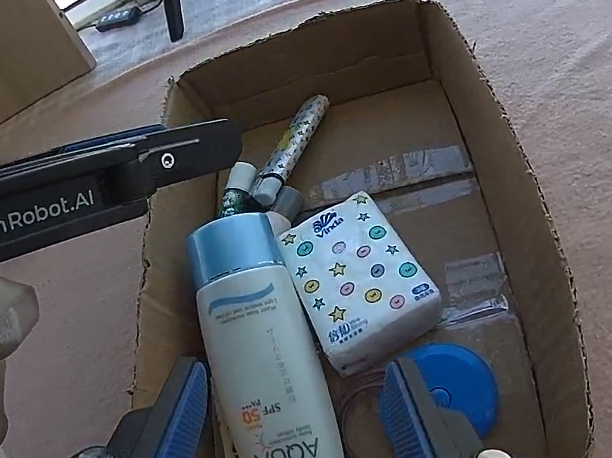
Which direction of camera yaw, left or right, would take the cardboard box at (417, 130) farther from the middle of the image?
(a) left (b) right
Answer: a
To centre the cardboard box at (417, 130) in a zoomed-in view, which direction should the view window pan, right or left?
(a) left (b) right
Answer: b
